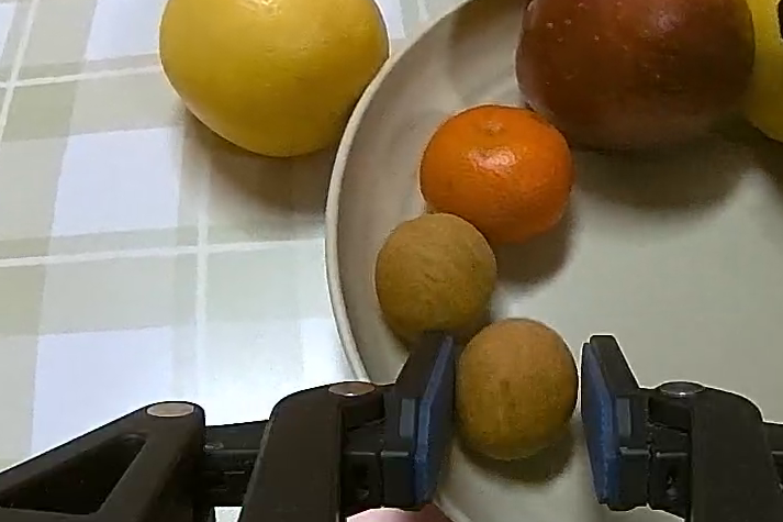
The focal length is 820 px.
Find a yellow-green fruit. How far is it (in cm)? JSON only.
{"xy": [268, 42], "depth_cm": 17.7}
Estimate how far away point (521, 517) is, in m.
0.150
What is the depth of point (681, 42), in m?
0.181
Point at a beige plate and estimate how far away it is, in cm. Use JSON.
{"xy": [726, 265], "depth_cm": 20.3}
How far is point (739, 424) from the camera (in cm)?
9.5
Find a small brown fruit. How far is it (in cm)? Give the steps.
Location: (513, 374)
Endpoints: (516, 319), (516, 459)
Span in pixels = 459 − 319 = 140 px
Physical span ≈ 2.6 cm
Distance = focal length × physical span ÷ span in pixels = 820 × 2.6 ÷ 140 = 15.2 cm
